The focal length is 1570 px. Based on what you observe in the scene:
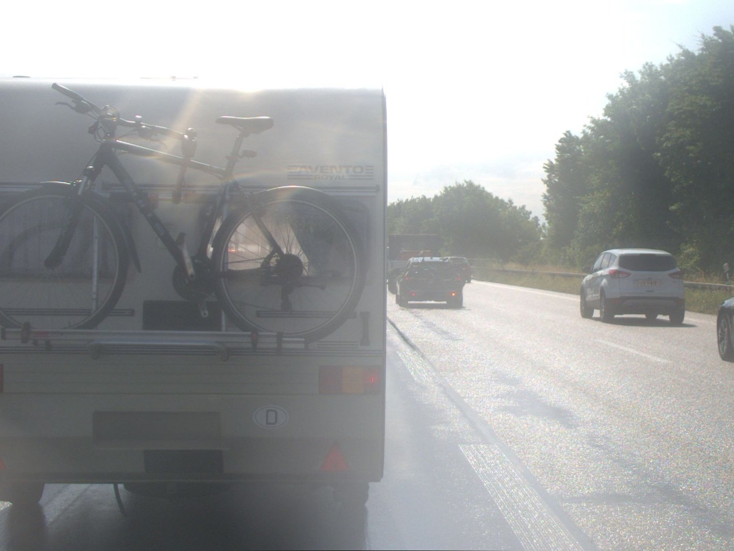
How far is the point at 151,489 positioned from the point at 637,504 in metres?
3.34

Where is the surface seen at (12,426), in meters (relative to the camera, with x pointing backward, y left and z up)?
(-7.34, 1.66, -0.70)

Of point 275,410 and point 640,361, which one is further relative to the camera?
point 640,361

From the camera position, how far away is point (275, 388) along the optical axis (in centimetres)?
736

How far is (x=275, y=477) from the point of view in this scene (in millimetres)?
7470

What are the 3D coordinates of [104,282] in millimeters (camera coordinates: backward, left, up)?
(-7246, 1212, -30)

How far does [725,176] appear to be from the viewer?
55411mm

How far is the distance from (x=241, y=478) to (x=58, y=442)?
0.88 meters

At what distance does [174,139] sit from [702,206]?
5632 centimetres

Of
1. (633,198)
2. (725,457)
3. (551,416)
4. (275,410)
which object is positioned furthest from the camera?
(633,198)

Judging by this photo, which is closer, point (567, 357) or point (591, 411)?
point (591, 411)

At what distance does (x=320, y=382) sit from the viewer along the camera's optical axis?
7.38 meters

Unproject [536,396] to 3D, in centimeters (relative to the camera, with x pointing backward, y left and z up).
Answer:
(-1638, -177, -125)

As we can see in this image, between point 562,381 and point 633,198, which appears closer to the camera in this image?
point 562,381

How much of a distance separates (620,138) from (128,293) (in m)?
65.0

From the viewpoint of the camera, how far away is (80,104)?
7.10 meters

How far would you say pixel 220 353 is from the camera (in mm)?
6967

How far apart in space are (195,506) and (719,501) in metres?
3.79

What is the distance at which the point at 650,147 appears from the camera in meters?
67.3

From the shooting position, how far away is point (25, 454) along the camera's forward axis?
7397 mm

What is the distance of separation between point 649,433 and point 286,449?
6.90 meters

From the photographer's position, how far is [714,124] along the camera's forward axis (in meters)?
51.5

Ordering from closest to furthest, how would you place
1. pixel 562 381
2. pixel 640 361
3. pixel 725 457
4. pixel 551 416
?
pixel 725 457
pixel 551 416
pixel 562 381
pixel 640 361
